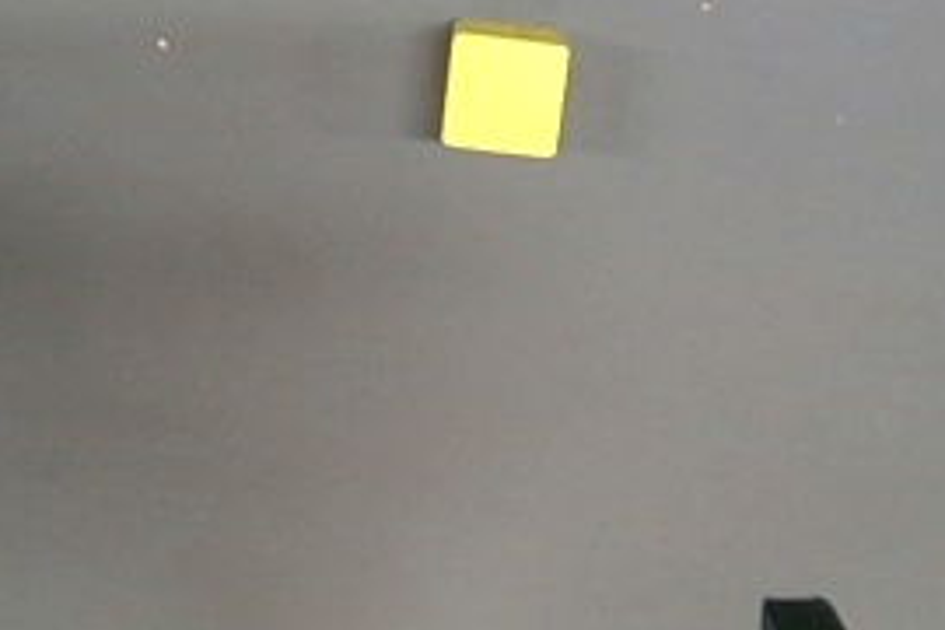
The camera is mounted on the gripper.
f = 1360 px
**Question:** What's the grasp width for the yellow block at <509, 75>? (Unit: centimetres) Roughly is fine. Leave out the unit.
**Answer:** 5

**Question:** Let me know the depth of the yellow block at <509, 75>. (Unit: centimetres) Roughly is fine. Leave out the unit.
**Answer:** 56

